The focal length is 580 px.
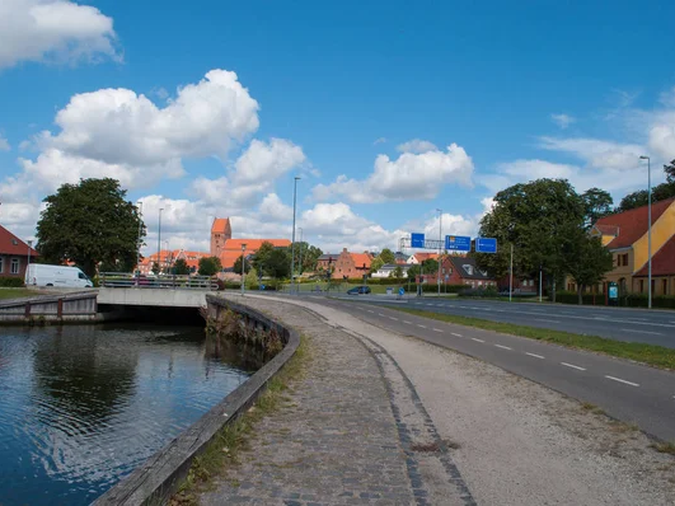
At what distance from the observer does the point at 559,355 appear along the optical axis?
48.4ft

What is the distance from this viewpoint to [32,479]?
854cm

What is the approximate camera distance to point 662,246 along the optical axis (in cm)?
5968

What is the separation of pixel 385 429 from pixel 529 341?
12.6m

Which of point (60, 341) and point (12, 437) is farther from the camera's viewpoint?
point (60, 341)

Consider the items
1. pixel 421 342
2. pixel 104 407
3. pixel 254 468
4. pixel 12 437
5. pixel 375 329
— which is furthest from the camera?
pixel 375 329

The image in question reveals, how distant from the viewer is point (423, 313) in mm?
32145

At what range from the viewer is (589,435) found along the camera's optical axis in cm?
690

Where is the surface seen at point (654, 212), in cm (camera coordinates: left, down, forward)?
(-3361, -425, 6247)

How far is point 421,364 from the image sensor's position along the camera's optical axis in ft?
42.5

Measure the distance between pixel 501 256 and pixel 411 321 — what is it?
48.3 meters

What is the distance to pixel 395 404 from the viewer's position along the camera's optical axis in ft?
28.0

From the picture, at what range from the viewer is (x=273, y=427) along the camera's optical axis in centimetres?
702

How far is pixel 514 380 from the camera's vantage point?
424 inches

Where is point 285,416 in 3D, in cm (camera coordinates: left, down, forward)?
(69, 215, 766)

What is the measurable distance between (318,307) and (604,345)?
71.3ft

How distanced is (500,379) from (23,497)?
26.1ft

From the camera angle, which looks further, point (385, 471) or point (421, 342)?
point (421, 342)

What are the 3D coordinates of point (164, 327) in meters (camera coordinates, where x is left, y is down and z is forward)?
(11.90, 5.12, 39.90)

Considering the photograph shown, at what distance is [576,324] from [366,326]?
9.68 metres

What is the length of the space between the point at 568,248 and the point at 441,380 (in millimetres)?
51577

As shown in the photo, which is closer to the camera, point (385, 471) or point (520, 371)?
point (385, 471)

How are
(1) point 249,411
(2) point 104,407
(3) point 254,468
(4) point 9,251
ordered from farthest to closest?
(4) point 9,251
(2) point 104,407
(1) point 249,411
(3) point 254,468
